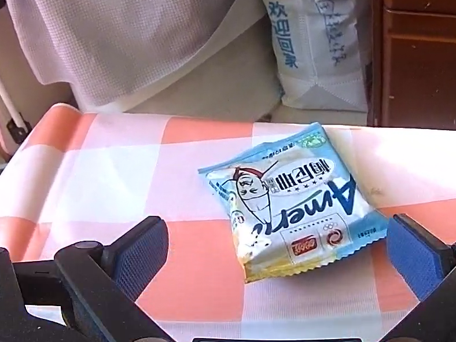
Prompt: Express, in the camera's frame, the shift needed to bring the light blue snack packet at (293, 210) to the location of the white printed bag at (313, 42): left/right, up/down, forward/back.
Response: 1.7 in to the right, 6.0 in up, 17.0 in forward

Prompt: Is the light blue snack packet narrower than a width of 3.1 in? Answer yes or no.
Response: Yes

